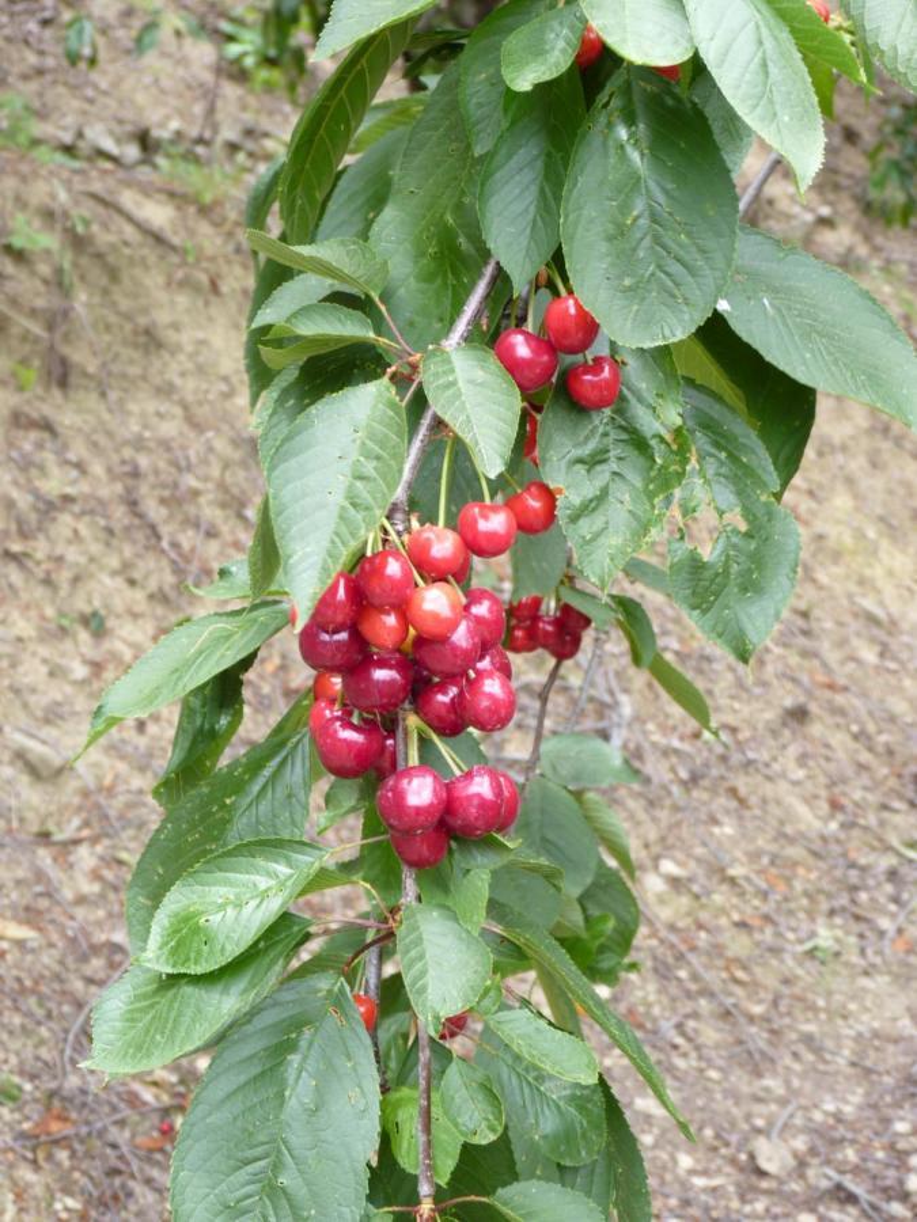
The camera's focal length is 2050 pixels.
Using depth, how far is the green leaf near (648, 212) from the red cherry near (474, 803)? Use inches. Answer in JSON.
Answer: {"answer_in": 7}
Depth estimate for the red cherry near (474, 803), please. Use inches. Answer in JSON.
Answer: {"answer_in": 24}
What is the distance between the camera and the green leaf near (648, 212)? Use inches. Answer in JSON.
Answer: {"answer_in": 25}
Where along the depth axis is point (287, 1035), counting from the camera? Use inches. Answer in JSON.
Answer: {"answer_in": 24}
